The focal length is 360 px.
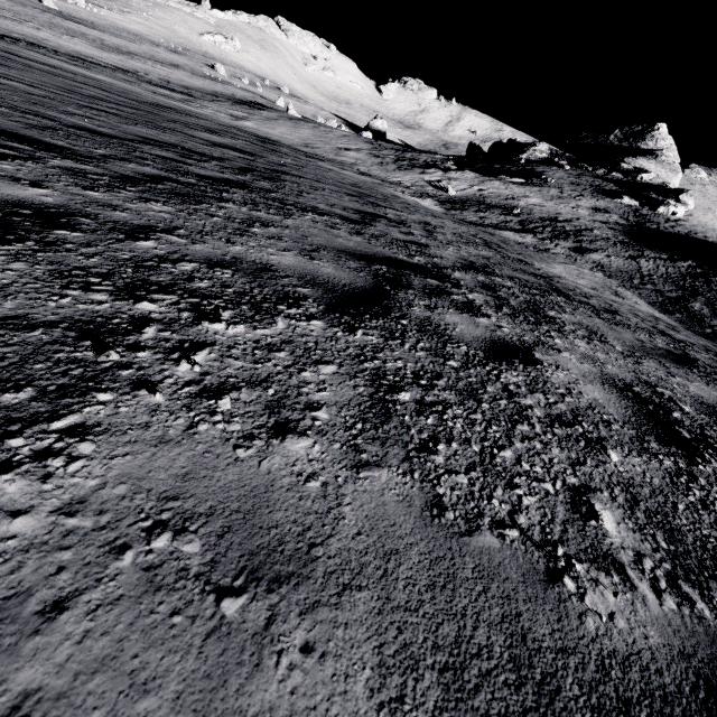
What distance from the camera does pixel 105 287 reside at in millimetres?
1584

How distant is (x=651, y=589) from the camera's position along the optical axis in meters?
1.07

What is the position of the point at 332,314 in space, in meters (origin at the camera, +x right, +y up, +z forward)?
(-0.16, 0.27, 2.16)

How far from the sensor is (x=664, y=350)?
5039mm

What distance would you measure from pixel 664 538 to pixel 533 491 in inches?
20.2

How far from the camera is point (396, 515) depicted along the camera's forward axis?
1.00 m

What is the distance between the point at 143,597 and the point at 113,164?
4700 mm

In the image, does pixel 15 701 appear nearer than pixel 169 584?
Yes

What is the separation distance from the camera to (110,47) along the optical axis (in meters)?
37.7

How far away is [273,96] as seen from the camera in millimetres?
67812

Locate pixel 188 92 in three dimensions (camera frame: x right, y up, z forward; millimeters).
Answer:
(-14506, 22741, 30641)

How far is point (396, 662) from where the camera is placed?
69cm

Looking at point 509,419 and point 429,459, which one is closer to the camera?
point 429,459

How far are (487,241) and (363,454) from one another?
1229cm

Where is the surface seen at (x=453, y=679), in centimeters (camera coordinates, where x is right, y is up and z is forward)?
(18, -62, 70)

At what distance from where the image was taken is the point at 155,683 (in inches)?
22.0

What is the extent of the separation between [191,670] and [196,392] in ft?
2.51

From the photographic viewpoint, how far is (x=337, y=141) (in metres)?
29.8

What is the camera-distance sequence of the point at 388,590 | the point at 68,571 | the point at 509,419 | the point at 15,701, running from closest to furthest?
the point at 15,701, the point at 68,571, the point at 388,590, the point at 509,419

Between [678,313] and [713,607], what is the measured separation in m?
16.7

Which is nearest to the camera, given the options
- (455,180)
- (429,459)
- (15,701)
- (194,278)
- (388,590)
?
(15,701)

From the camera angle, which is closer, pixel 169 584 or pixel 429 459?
pixel 169 584

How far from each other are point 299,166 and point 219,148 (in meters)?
3.62
